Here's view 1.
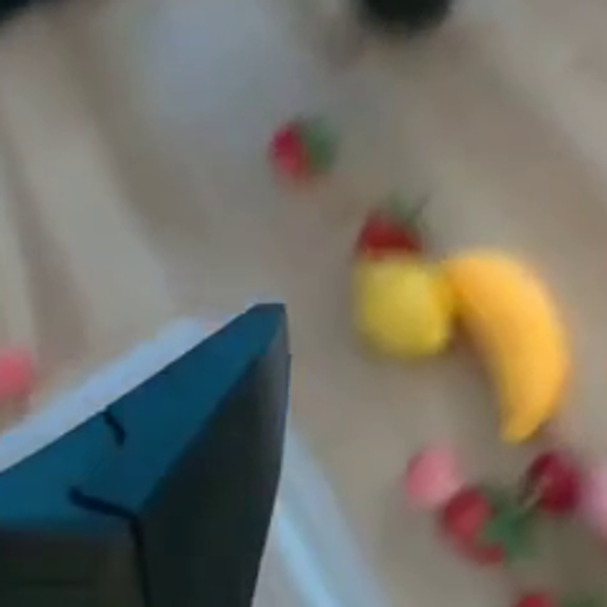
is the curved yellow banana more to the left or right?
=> right
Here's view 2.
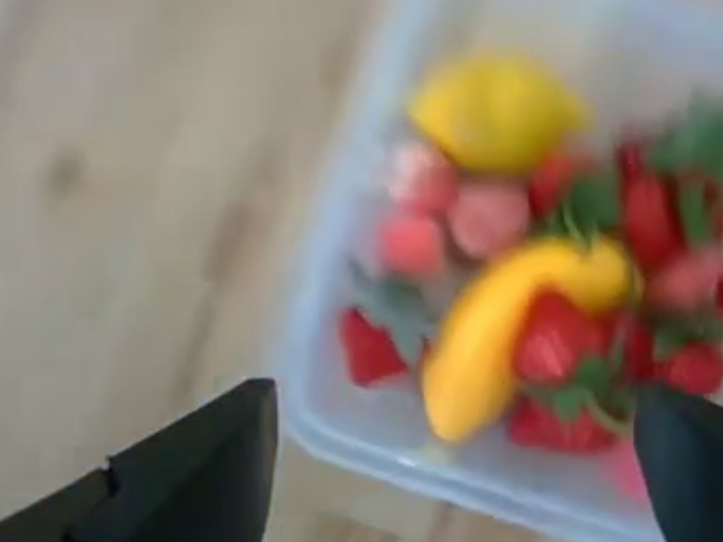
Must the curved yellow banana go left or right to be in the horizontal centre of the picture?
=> left
